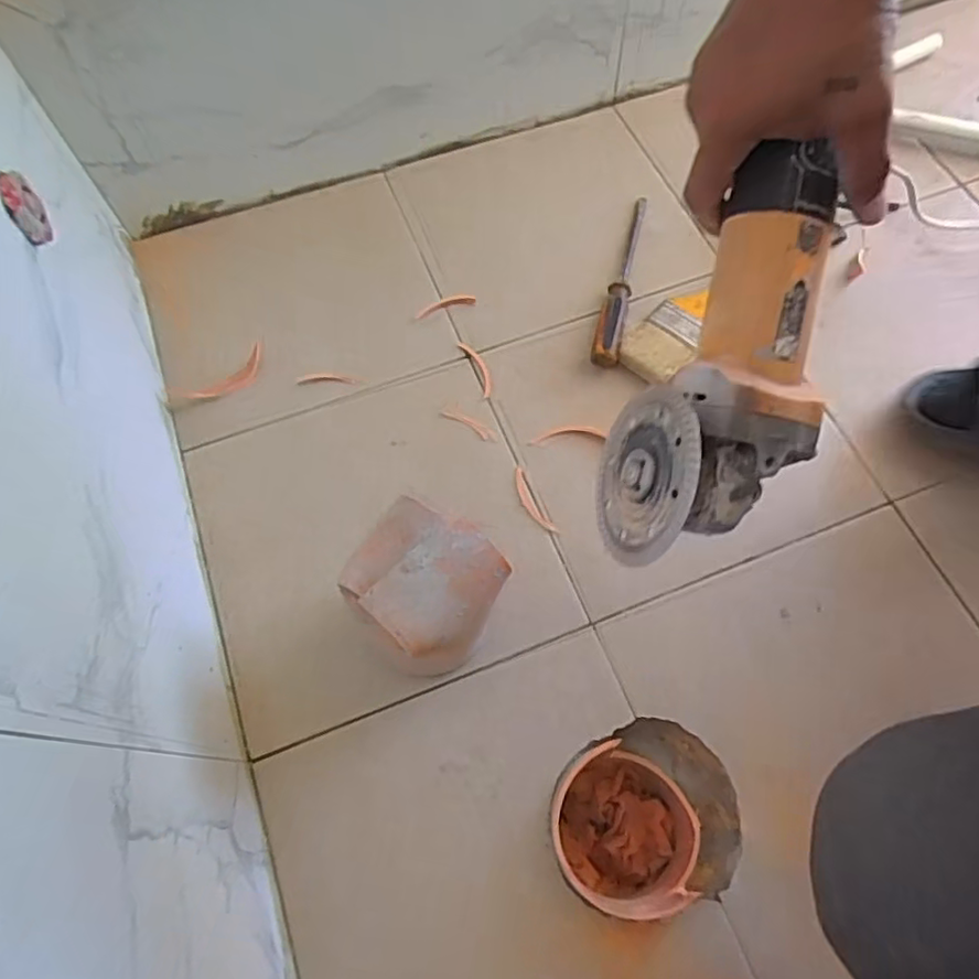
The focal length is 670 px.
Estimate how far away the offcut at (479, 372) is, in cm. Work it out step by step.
Endpoints: (460, 341), (489, 397)
Real span ≈ 6.3 cm
Span in the image = sqrt((489 - 460)^2 + (397 - 341)^2) = 63 px
Depth = focal length * real span / span in the image = 670 * 6.3 / 63 = 67.0 cm
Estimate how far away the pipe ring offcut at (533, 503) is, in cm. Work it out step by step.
Endpoints: (516, 467), (554, 534)
Real span ≈ 7.1 cm
Span in the image = sqrt((554 - 516)^2 + (534 - 467)^2) = 77 px
Depth = focal length * real span / span in the image = 670 * 7.1 / 77 = 61.8 cm
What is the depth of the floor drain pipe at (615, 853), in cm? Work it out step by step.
Endpoints: (621, 737), (621, 919)
Real span ≈ 14.6 cm
Span in the image = 919 - 737 = 182 px
Depth = focal length * real span / span in the image = 670 * 14.6 / 182 = 53.7 cm
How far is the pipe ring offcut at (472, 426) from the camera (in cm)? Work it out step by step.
Endpoints: (443, 411), (494, 440)
Real span ≈ 5.7 cm
Span in the image = sqrt((494 - 443)^2 + (440 - 411)^2) = 59 px
Depth = focal length * real span / span in the image = 670 * 5.7 / 59 = 64.7 cm
